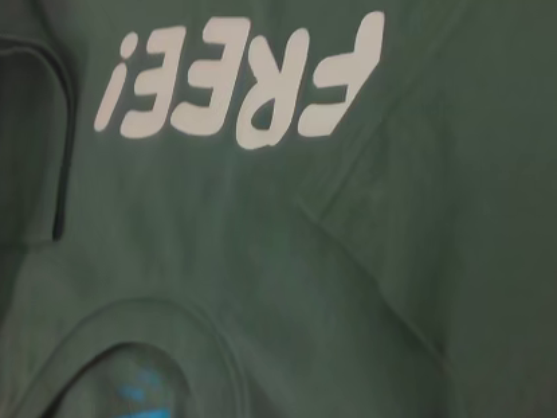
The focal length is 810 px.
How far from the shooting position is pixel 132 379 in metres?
0.342

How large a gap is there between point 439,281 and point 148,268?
0.147 m

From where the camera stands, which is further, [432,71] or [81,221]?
[81,221]

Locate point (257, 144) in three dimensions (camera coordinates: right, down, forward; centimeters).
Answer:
(-0.9, -2.6, 32.9)

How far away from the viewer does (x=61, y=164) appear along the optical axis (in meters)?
0.426

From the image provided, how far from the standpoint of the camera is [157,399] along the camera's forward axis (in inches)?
12.91

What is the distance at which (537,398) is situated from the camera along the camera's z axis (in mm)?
223

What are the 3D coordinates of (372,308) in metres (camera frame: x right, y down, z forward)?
(0.031, 0.033, 0.268)

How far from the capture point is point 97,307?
1.218 ft

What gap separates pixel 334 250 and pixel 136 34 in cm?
18.6

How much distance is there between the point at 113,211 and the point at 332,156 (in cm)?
13.1

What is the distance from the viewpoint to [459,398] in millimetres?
239

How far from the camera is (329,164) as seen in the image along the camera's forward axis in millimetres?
299

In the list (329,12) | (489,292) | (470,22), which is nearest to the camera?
(489,292)

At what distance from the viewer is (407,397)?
250mm

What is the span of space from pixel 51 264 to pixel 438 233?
221mm

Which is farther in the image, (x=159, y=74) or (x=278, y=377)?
(x=159, y=74)

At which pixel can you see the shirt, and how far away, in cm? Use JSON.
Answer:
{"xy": [471, 174], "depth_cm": 25.6}
